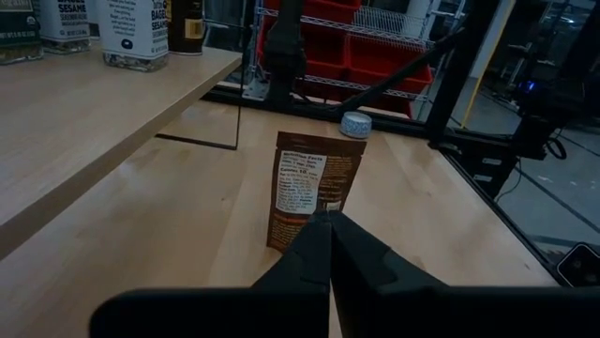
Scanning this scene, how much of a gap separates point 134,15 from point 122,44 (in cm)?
2.7

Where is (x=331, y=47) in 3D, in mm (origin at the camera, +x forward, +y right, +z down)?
(2131, 207, -875)

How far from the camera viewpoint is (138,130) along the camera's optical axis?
0.549 feet

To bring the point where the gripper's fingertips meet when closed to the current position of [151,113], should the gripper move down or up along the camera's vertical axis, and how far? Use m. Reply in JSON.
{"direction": "up", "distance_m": 0.056}

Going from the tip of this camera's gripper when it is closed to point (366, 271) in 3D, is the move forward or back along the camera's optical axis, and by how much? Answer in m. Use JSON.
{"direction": "back", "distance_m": 0.046}

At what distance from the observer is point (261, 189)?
40.6 cm

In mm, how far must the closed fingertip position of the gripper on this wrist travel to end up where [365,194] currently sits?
342

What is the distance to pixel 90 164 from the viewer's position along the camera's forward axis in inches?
5.17

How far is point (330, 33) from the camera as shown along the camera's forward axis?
208.2 cm

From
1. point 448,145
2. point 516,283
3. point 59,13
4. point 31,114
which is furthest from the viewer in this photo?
point 448,145

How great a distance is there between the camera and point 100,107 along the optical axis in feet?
0.602

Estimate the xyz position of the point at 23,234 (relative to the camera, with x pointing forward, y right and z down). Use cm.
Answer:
(10.3, -9.5, 2.1)

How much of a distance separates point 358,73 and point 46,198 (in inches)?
83.73

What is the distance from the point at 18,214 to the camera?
0.326 feet

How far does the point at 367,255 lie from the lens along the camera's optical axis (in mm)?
70

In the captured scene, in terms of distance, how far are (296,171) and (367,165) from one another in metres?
0.278

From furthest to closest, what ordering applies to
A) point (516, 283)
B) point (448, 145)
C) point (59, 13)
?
point (448, 145) → point (516, 283) → point (59, 13)

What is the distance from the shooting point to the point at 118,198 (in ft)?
1.104

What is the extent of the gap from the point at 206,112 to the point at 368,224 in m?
0.409

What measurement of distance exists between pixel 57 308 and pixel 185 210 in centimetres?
14.1

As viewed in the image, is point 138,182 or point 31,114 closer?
point 31,114

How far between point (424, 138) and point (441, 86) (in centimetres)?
12.0

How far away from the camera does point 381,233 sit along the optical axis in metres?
0.368

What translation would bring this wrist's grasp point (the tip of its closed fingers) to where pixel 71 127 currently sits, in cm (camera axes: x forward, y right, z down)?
(4.6, -13.0, -4.2)

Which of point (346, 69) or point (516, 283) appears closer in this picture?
point (516, 283)

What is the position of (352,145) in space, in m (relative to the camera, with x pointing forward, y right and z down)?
(0.271, 0.045, -0.023)

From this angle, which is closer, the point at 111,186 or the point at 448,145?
the point at 111,186
